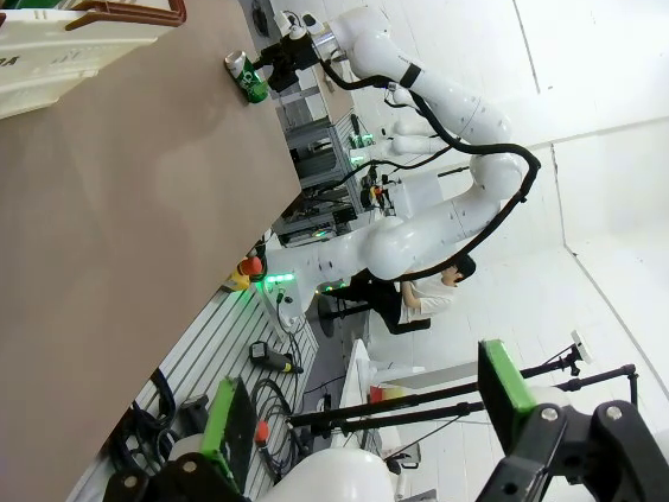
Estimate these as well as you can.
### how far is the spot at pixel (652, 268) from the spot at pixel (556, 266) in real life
approx. 1.04m

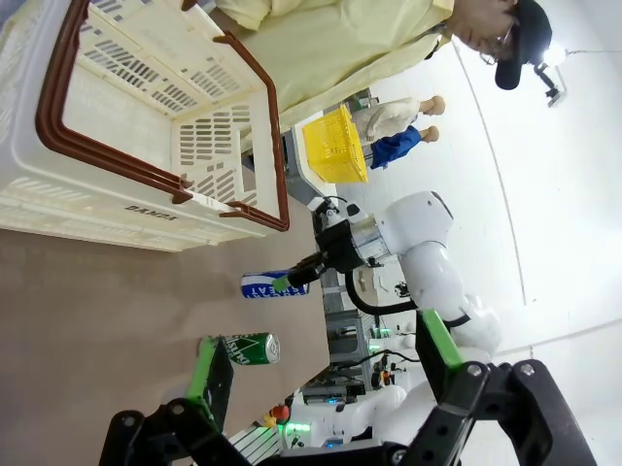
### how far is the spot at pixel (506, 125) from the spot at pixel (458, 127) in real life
approx. 0.68m

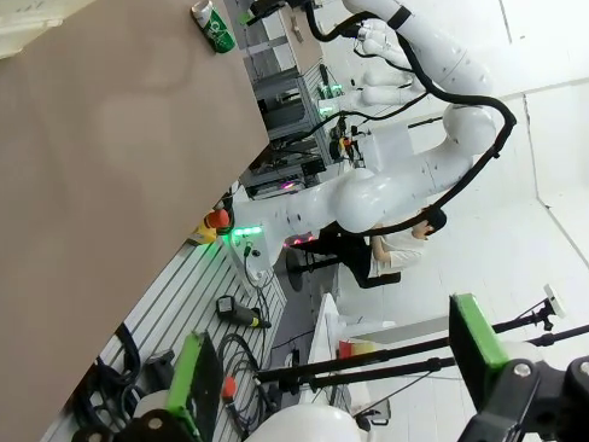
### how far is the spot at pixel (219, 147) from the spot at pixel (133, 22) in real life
approx. 0.32m

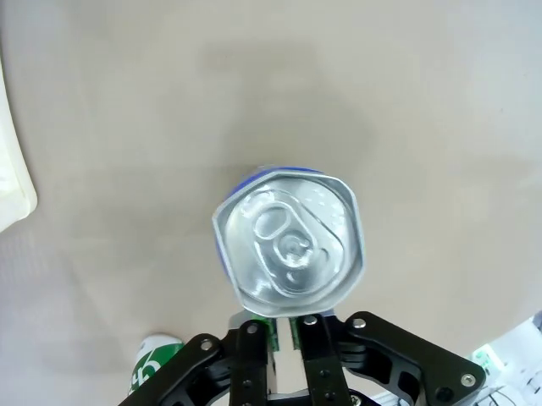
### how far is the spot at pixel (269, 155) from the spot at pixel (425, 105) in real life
approx. 0.14m

